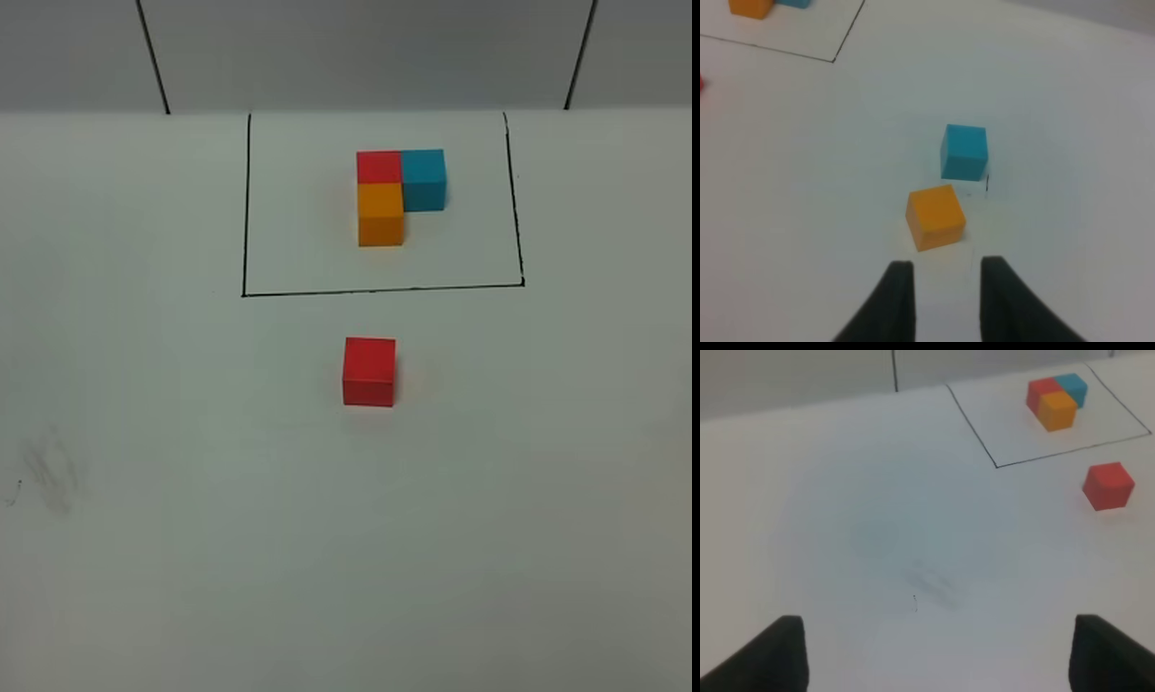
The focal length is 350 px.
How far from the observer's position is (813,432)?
59.7cm

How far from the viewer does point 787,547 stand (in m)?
0.45

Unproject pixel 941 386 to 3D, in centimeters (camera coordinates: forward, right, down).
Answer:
(66.1, 3.0, -22.3)

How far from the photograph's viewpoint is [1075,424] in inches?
22.19

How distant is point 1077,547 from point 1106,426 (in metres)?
0.24

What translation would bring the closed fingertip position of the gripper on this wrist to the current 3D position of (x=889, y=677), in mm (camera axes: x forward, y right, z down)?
(238, -42, 129)

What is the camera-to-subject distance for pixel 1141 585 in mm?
381

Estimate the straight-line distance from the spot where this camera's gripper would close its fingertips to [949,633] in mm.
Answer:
278

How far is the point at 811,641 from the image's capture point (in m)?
0.37

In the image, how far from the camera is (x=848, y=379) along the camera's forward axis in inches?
24.27

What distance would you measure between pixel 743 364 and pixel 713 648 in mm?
422

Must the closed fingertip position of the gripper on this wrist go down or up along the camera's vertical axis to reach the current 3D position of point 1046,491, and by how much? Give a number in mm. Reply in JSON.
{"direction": "up", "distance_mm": 55}

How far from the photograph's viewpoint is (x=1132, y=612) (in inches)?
14.28

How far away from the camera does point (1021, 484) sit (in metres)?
0.49

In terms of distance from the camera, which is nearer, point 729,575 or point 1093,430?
point 729,575

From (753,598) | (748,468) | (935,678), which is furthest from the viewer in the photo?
(748,468)

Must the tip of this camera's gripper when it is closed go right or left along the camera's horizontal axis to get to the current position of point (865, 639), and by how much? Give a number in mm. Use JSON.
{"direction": "left", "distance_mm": 69}

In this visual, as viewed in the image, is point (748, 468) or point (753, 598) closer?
point (753, 598)

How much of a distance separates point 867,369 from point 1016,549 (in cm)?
40.2

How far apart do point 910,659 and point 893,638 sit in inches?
1.08

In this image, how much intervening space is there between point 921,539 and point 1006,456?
19.2 cm

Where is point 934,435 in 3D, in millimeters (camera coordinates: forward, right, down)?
(571, 14, -114)

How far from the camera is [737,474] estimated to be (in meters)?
0.54

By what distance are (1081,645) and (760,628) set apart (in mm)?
373

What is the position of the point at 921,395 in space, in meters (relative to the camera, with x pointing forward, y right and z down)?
(0.646, -0.007, -0.202)

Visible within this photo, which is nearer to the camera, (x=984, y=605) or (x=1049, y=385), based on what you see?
(x=984, y=605)

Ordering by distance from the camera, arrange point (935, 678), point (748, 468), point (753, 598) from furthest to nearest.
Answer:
point (748, 468) → point (753, 598) → point (935, 678)
